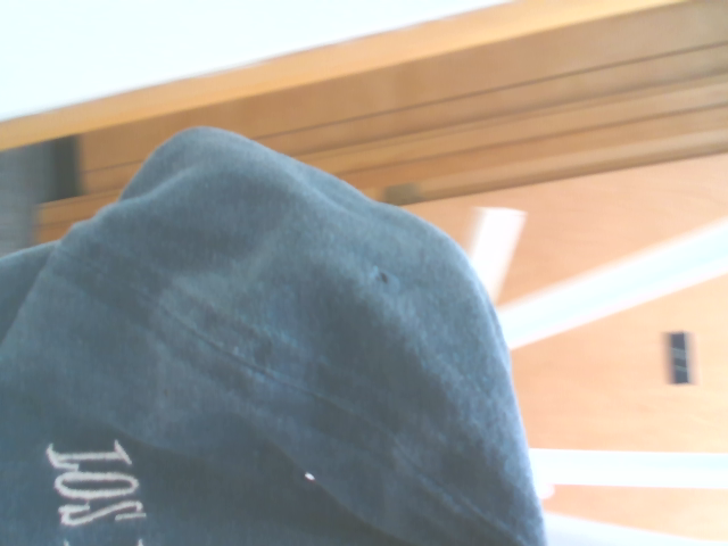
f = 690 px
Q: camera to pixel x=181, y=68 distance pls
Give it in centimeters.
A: about 74.3cm
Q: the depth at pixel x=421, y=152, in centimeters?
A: about 170.3cm
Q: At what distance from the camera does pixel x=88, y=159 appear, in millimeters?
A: about 2065mm
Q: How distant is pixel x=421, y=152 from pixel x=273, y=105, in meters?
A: about 0.441m
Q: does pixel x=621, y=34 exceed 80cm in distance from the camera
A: yes
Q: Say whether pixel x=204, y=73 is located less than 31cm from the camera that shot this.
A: no
